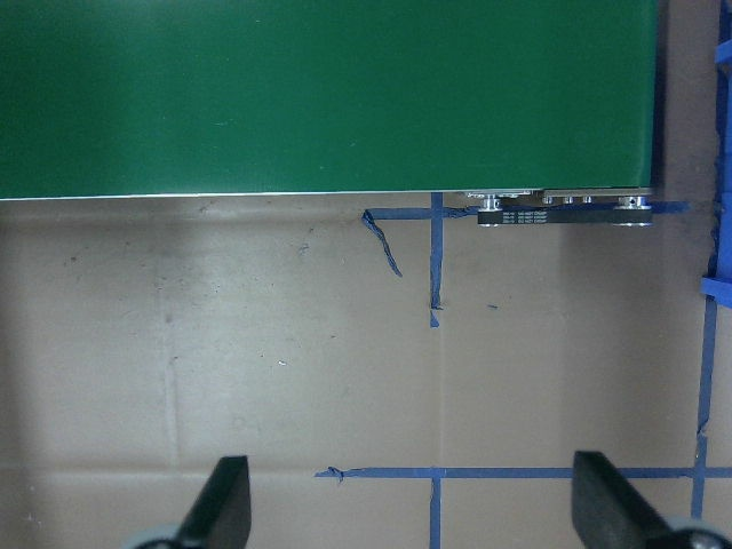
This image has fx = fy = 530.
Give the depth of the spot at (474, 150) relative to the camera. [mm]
about 388 mm

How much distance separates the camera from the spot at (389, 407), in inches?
about 19.2 in

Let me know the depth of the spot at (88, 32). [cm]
about 39.0 cm

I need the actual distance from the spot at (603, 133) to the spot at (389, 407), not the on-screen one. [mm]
about 289 mm

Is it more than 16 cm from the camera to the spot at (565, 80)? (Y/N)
Y

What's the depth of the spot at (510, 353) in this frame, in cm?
about 47.6 cm

